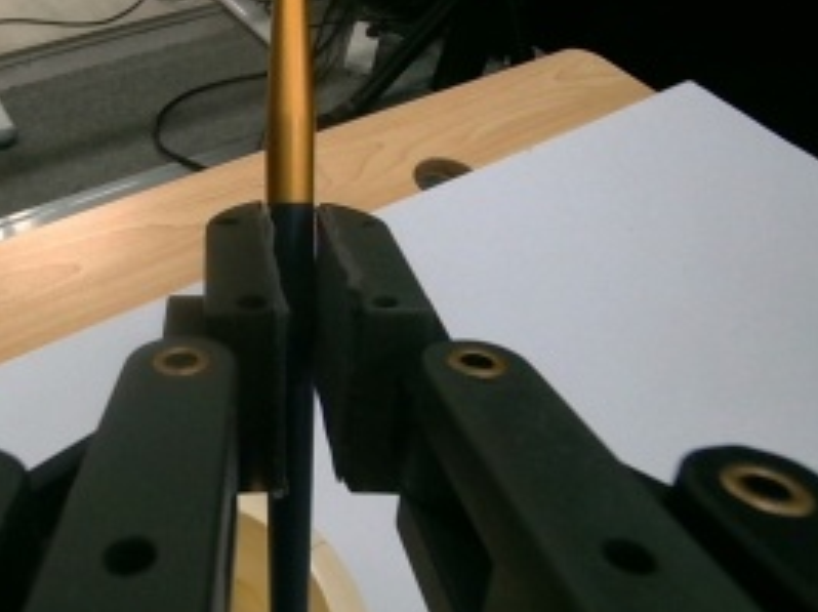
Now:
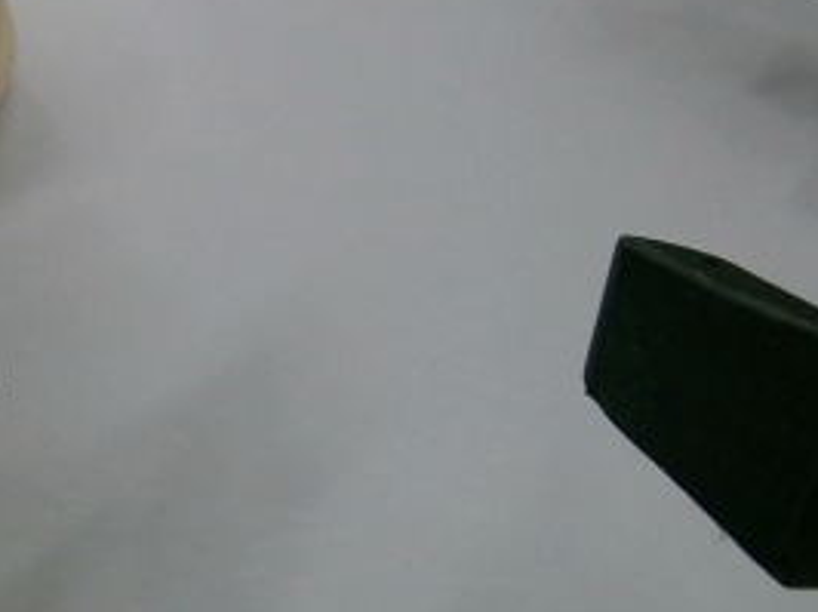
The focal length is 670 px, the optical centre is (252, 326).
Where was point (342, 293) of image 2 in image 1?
out of view
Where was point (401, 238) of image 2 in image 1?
out of view
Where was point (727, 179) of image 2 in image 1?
out of view
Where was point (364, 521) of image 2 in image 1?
out of view
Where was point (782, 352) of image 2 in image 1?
on the gripper
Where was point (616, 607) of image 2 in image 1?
out of view
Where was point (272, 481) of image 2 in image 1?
out of view
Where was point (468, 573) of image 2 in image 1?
out of view
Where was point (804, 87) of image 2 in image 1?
out of view
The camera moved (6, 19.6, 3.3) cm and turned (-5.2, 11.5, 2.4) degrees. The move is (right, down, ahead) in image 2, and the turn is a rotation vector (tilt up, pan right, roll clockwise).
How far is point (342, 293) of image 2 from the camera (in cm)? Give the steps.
Same point in image 1: out of view, so can't triangulate
Depth by eye: about 20.3 cm
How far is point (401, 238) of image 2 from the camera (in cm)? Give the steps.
Same point in image 1: out of view, so can't triangulate
Depth by eye: about 22.3 cm
